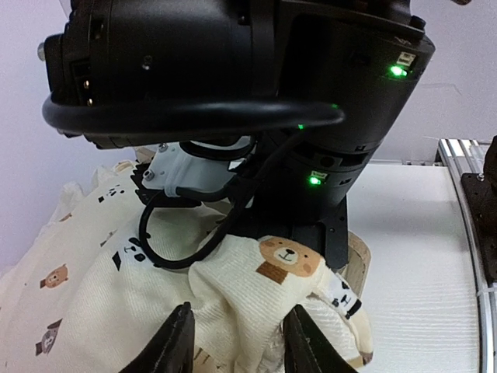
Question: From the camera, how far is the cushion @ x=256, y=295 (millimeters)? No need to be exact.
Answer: 94mm.

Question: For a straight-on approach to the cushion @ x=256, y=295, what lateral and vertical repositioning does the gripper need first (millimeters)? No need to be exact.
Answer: 6mm to the right; 9mm up.

